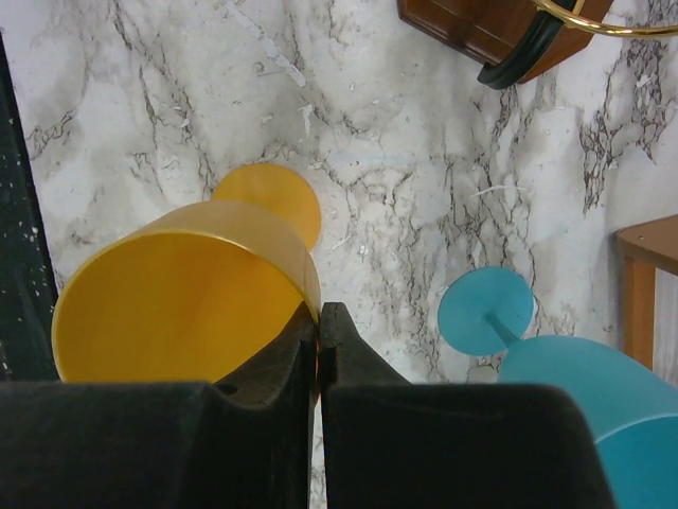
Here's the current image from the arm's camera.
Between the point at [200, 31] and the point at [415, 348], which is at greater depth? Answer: the point at [415, 348]
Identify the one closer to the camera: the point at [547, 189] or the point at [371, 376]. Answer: the point at [371, 376]
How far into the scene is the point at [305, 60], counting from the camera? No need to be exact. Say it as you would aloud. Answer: ten inches
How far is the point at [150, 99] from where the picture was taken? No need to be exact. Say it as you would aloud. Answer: ten inches
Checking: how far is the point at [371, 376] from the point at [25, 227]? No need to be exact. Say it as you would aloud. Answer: eleven inches
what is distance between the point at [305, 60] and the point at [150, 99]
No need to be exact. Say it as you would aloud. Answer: four inches
